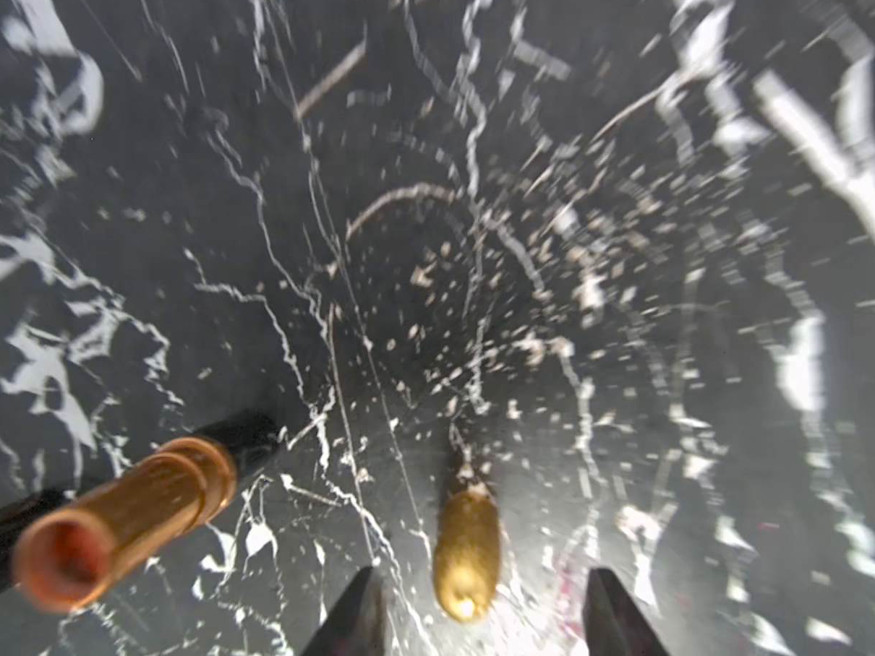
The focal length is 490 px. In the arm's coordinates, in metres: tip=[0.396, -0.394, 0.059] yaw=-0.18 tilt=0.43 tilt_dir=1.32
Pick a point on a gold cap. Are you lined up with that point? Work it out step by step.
Gold cap: pixel (468, 560)
Spot straight below the gripper: (487, 505)
Gap right in the picture ≈ -0.004 m
Gap up in the picture ≈ -0.004 m
Picture right, in the arm's axes = (cos(yaw), sin(yaw)) = (cos(-0.18), sin(-0.18)) = (0.984, -0.179)
Picture up, in the arm's axes = (-sin(yaw), cos(yaw)) = (0.179, 0.984)
Move = gap right × picture right + gap up × picture up = -0.004 × (0.984, -0.179) + (-0.004) × (0.179, 0.984) = (-0.005, -0.003) m
Goal = tip + move = (0.396, -0.394) + (-0.005, -0.003) = (0.391, -0.397) m
Distance to move = √((-0.005)² + (-0.003)²) = 0.006 m
Lined up (within 0.02 m)? 0.006 < 0.02, so yes
